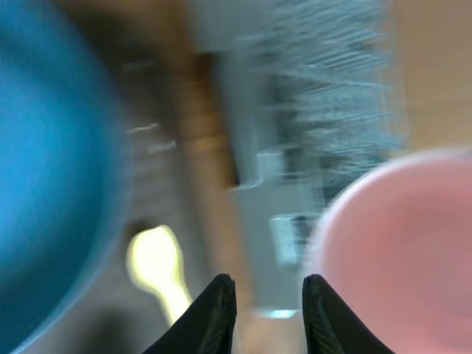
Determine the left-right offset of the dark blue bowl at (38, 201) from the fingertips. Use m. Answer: left 0.142 m
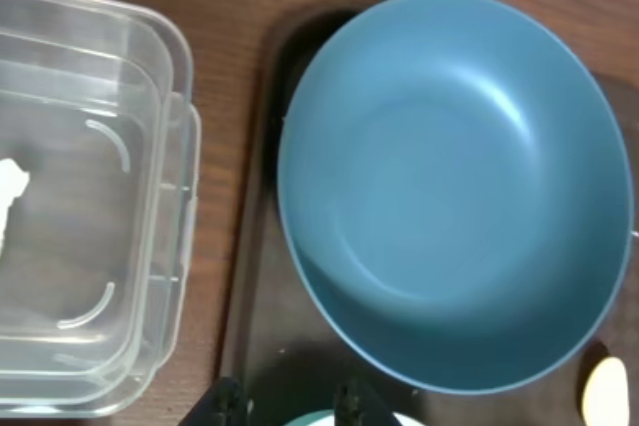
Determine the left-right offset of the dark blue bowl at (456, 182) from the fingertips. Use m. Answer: right 0.102 m
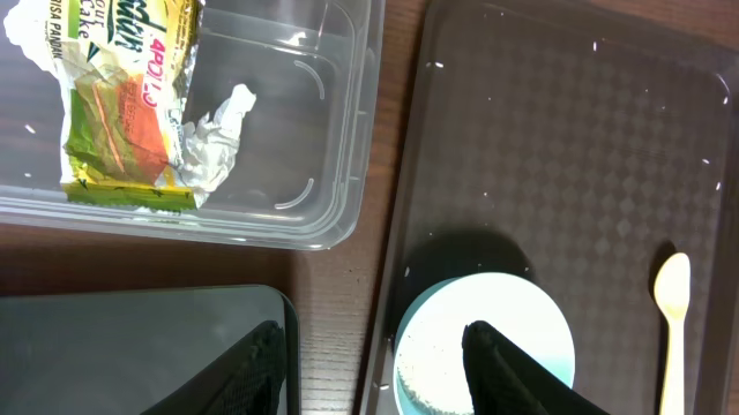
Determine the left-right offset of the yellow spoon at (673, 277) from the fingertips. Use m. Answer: right 0.244 m
